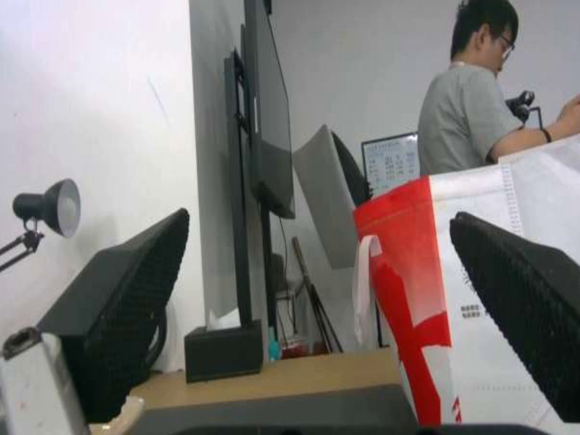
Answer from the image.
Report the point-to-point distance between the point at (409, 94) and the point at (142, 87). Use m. 2.75m
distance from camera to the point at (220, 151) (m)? I'd estimate 1.24m.
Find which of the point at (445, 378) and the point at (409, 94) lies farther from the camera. Farther: the point at (409, 94)
